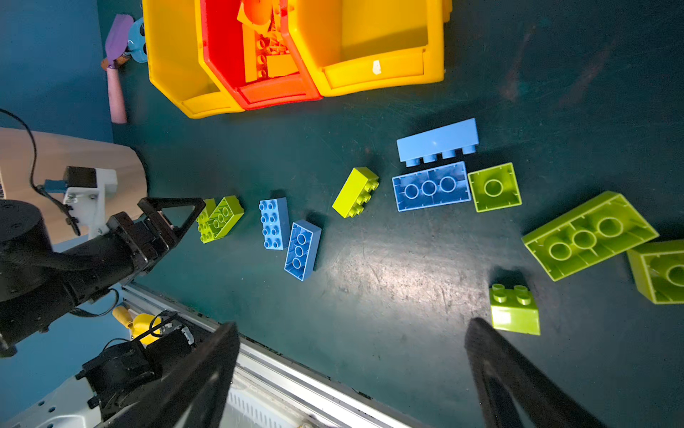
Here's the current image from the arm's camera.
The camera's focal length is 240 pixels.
To set a sponge in the opposite half of the image from the small green brick seen at (495, 189), should the robot put it in the right or left half?
=> left
If the right half of the photo were blacked out, could you still see the small green brick seen at (495, 189)?
=> no
